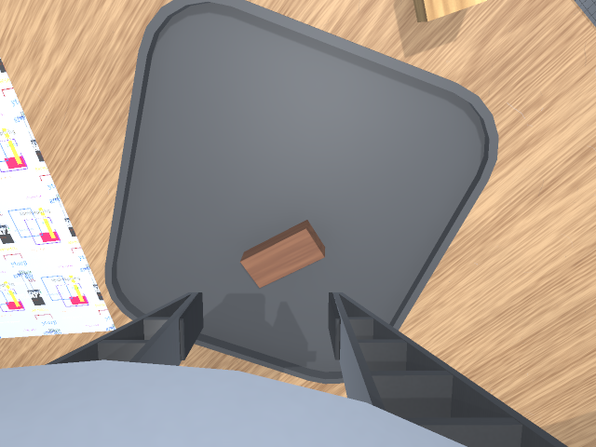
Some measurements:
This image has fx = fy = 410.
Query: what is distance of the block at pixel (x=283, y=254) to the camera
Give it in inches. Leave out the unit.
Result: 13.4
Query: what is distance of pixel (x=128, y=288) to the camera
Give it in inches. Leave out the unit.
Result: 15.5
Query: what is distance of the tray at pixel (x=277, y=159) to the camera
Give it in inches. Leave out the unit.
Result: 12.8
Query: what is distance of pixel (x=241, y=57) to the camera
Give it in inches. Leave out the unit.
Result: 11.6
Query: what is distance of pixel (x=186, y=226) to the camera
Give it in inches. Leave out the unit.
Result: 14.1
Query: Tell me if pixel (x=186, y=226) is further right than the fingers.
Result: no
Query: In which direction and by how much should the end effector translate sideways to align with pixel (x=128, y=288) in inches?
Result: left: 5.9
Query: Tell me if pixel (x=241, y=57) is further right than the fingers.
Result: no
